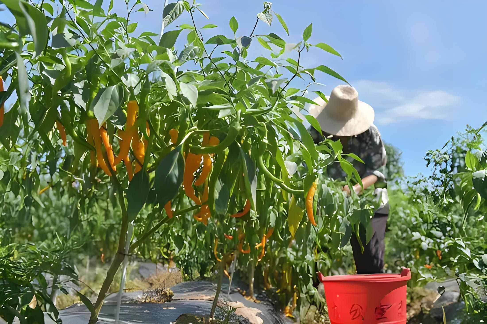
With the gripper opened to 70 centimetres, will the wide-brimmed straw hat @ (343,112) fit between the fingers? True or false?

true

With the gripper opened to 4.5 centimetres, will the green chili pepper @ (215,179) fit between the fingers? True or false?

true

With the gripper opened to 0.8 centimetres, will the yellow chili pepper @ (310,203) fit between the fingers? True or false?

false

